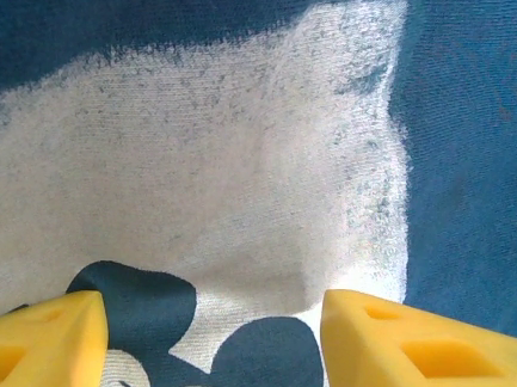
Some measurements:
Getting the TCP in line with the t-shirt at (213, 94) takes 0 mm to the right and 45 mm up.
